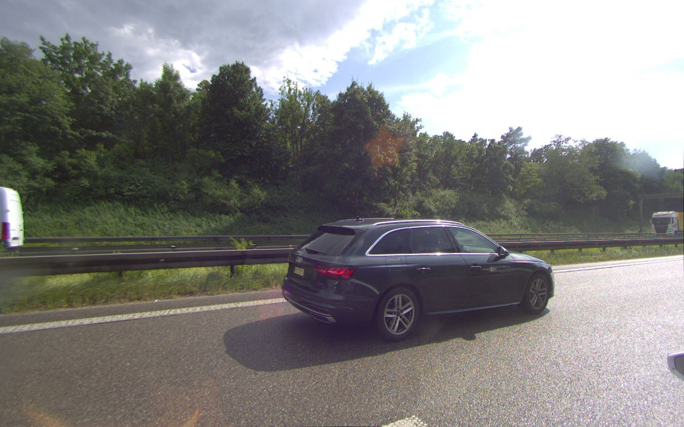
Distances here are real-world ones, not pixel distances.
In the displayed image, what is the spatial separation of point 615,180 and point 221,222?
74145 mm

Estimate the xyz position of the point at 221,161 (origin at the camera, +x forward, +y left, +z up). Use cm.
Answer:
(3766, 1319, 561)

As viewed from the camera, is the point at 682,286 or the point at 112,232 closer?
the point at 682,286

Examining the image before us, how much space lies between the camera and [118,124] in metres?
33.9

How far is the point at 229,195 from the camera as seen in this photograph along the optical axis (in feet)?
107

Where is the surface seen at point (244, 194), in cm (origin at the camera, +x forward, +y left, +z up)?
(3441, 986, 202)

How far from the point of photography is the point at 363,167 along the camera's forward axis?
37.2 metres

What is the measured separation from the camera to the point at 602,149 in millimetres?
69157

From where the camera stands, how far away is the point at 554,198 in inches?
2646

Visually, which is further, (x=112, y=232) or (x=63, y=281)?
(x=112, y=232)

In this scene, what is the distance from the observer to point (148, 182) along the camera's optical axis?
100.0 ft

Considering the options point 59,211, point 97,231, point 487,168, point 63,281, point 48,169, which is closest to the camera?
point 63,281

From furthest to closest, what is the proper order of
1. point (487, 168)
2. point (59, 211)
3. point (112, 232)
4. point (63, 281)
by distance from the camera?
point (487, 168)
point (112, 232)
point (59, 211)
point (63, 281)

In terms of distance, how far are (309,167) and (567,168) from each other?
1835 inches

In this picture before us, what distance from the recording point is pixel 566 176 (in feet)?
196

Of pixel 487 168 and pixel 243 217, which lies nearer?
pixel 243 217

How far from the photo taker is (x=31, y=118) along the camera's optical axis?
28.4 metres

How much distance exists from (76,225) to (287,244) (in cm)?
1353

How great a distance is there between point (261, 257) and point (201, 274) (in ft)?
13.8

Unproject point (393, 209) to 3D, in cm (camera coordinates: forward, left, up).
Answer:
(4269, -600, 74)

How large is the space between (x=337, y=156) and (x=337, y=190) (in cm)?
698

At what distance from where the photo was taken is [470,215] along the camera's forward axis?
1891 inches

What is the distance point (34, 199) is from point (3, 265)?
379 inches
